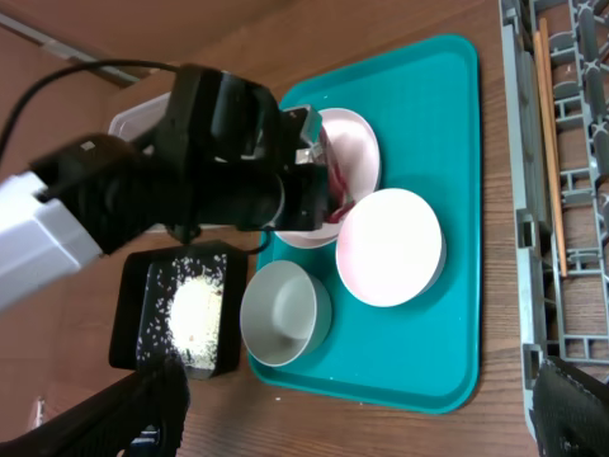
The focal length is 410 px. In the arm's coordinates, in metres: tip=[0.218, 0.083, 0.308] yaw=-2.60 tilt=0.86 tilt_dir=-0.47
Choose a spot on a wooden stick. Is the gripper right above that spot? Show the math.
Wooden stick: at (544, 90)
Spot straight below the gripper: (530, 354)
Error right in the image ≈ 0.022 m
Error up in the image ≈ 0.235 m
Image right, in the arm's axes = (cos(yaw), sin(yaw)) = (cos(-2.60), sin(-2.60)) = (-0.857, -0.516)
Image up, in the arm's axes = (-sin(yaw), cos(yaw)) = (0.516, -0.857)
Move = error right · image right + error up · image up = 0.022 · (-0.857, -0.516) + 0.235 · (0.516, -0.857) = (0.102, -0.213) m
New position = tip + move = (0.218, 0.083) + (0.102, -0.213) = (0.320, -0.130) m
Length of the move = √(0.102² + (-0.213)²) = 0.236 m
Lined up (within 0.02 m)? 0.236 ≥ 0.02, so no
